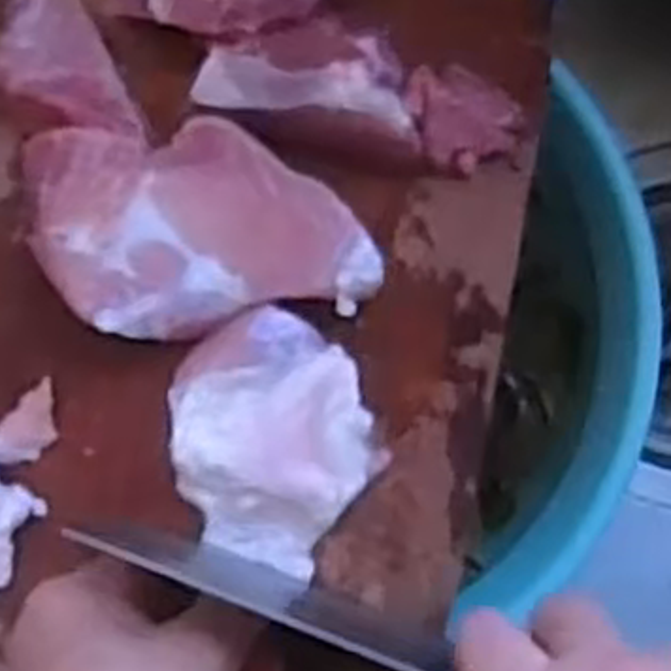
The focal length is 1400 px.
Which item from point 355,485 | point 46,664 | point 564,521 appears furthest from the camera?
point 564,521

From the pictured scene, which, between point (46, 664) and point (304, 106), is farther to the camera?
point (304, 106)

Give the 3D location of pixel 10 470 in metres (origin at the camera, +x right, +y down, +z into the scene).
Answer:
(-0.114, 0.047, 0.500)

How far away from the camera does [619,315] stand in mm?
585

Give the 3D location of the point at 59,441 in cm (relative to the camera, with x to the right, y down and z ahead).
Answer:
(-9.8, 3.8, 50.4)

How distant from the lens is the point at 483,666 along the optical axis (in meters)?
0.392

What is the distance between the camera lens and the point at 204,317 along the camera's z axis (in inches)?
19.09

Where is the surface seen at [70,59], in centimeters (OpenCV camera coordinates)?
(-9.2, -9.6, 49.0)

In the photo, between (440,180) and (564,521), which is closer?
(440,180)

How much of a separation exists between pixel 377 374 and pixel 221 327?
0.197 ft

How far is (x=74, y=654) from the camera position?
426 millimetres

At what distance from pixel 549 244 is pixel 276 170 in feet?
0.682

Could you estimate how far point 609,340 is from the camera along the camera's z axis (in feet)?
1.944

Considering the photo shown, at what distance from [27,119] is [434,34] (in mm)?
150

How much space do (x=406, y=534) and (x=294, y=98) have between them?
0.520 ft

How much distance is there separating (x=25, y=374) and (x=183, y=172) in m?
0.094

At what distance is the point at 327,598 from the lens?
49.9cm

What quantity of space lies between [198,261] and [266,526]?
9.6 cm

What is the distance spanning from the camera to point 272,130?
19.40 inches

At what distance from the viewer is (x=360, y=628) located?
0.497m

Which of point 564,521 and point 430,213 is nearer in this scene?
point 430,213

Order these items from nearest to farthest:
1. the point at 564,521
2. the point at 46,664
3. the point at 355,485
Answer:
the point at 46,664 < the point at 355,485 < the point at 564,521

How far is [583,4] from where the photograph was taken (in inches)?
33.16
